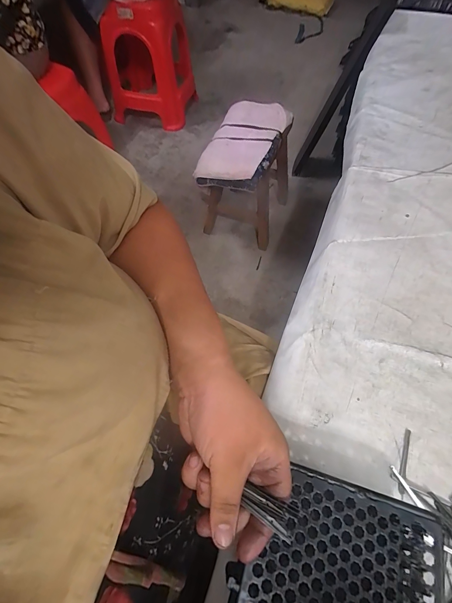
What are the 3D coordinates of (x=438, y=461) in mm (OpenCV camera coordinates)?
(234, 177, 325)

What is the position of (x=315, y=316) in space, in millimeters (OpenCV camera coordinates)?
(127, 21, 417)

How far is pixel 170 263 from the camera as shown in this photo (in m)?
0.293

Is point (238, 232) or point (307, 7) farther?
point (307, 7)

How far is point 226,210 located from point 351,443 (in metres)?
1.003

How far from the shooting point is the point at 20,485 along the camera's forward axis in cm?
17.9

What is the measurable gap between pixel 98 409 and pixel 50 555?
9.5cm

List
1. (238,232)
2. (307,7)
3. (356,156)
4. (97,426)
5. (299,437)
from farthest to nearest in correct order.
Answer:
1. (307,7)
2. (238,232)
3. (356,156)
4. (299,437)
5. (97,426)

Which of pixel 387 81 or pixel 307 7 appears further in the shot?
pixel 307 7

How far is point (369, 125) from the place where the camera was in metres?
0.642

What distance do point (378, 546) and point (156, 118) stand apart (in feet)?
5.318

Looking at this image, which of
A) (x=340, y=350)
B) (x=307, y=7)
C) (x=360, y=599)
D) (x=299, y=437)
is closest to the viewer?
(x=360, y=599)

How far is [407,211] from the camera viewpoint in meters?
0.508

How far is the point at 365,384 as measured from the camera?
37.2 cm

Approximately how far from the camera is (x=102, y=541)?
0.654 ft

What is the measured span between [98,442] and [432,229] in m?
0.559

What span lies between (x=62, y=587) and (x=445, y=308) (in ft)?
1.670

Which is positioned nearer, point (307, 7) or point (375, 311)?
point (375, 311)

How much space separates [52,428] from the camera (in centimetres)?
16.9

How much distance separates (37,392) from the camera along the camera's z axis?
163 mm

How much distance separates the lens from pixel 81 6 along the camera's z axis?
3.734ft

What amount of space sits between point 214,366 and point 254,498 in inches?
4.10

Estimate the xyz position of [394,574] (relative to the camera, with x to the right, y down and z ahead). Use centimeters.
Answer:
(12.8, 20.8, 22.4)
